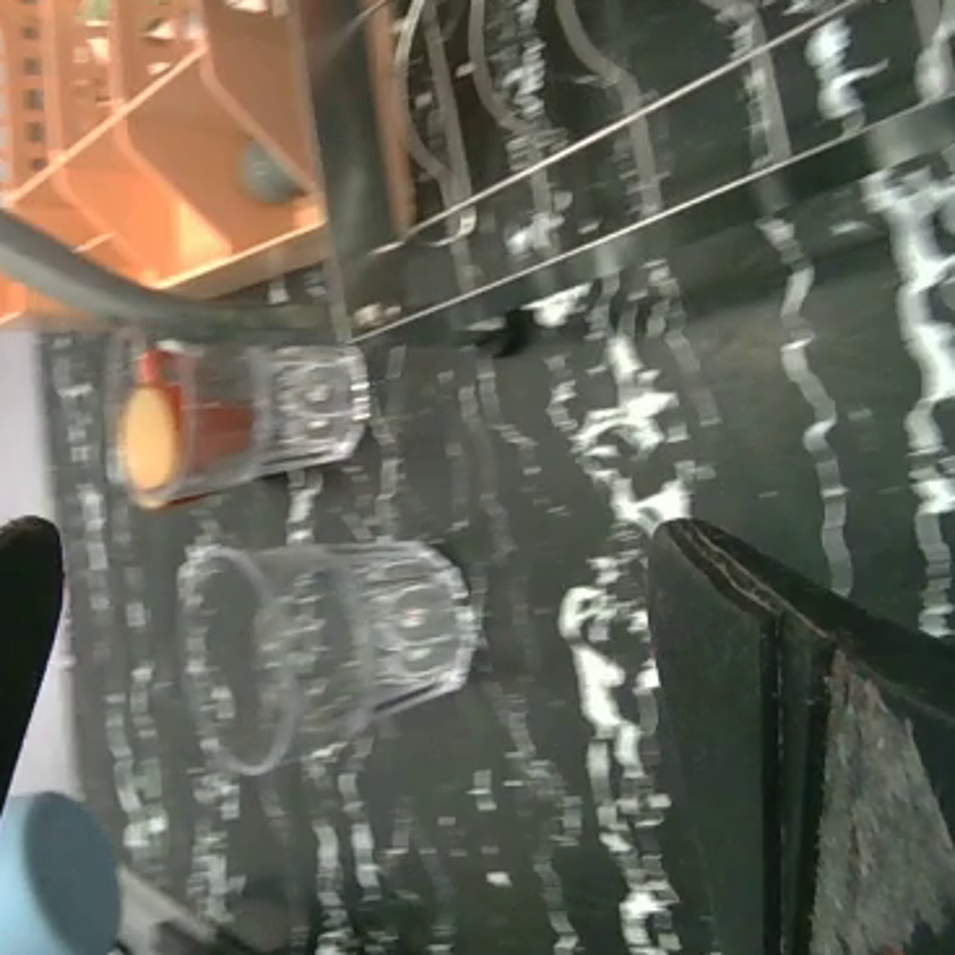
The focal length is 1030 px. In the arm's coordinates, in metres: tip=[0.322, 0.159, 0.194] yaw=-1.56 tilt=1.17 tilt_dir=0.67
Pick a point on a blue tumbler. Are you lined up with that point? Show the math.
Blue tumbler: pixel (48, 904)
Going straight down, the gripper lands at: (952, 467)
Gap right in the picture ≈ -0.160 m
Gap up in the picture ≈ -0.128 m
Picture right, in the arm's axes = (cos(yaw), sin(yaw)) = (cos(-1.56), sin(-1.56)) = (0.011, -1.000)
Picture up, in the arm's axes = (-sin(yaw), cos(yaw)) = (1.000, 0.011)
Move = gap right · picture right + gap up · picture up = -0.160 · (0.011, -1.000) + (-0.128) · (1.000, 0.011) = (-0.130, 0.159) m
New position = tip + move = (0.322, 0.159) + (-0.130, 0.159) = (0.192, 0.318) m
Distance to move = √((-0.130)² + 0.159²) = 0.205 m
Lined up (within 0.02 m)? 0.205 ≥ 0.02, so no
